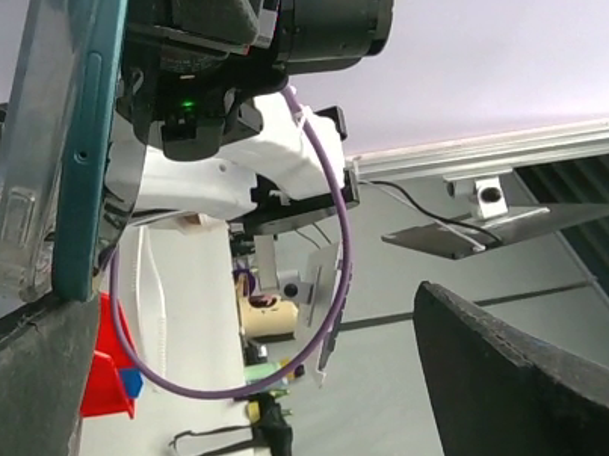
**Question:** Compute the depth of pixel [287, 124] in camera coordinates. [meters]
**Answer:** 0.416 m

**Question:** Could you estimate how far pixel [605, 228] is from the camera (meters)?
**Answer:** 3.113 m

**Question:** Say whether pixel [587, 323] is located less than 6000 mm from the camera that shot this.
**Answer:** Yes

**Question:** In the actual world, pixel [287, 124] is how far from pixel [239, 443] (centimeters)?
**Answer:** 218.8 cm

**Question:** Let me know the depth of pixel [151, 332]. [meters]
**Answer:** 1.233 m

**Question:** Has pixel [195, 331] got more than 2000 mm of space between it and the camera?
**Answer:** Yes

